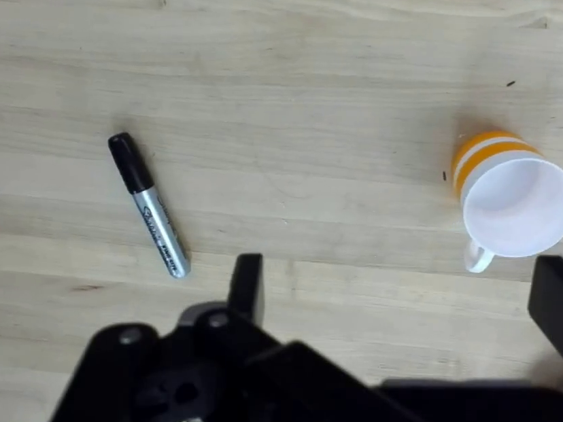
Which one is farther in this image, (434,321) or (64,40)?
(434,321)

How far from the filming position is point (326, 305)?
0.479m

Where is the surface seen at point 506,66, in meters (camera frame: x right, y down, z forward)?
(0.169, -0.109, 0.370)

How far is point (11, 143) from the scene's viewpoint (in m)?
0.459

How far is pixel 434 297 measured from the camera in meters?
0.457

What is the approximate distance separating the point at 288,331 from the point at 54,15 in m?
0.345

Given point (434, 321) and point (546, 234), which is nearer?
point (546, 234)

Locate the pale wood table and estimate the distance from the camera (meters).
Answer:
[309,110], 0.406 meters

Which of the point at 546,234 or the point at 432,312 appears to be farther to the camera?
the point at 432,312

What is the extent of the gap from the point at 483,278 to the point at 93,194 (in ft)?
1.194

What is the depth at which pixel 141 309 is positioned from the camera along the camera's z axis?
51.3 cm

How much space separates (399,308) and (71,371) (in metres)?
0.367

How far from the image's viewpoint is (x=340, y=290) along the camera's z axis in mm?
470

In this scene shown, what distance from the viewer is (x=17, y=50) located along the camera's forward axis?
42.3 cm

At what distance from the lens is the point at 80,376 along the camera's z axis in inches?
3.78

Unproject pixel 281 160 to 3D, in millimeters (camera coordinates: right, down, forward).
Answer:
(0, -43, 427)

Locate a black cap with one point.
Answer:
[130, 164]

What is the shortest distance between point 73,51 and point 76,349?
1.029 ft

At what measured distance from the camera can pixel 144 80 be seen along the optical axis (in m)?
0.417
